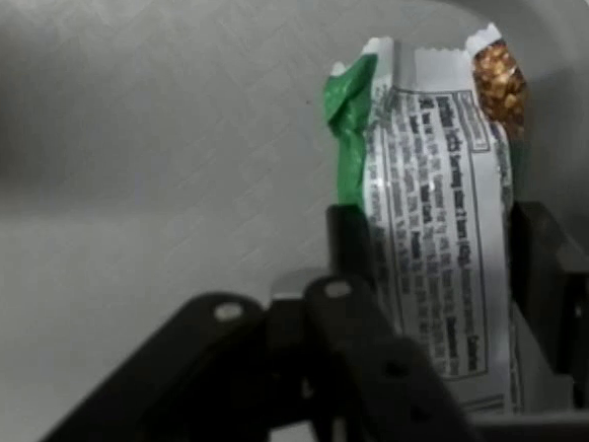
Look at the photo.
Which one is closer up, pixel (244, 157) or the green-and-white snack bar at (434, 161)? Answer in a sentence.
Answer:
The green-and-white snack bar at (434, 161) is closer.
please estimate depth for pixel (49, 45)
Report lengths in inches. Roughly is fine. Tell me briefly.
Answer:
Approximately 9 inches.
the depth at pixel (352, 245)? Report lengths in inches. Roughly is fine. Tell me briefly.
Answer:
6 inches.
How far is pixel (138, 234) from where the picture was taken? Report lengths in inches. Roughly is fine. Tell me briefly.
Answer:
Around 10 inches.
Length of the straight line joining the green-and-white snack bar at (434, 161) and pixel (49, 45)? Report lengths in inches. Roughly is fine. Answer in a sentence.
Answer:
It comes to 5 inches.
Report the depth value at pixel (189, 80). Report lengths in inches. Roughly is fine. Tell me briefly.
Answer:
Roughly 9 inches from the viewpoint.
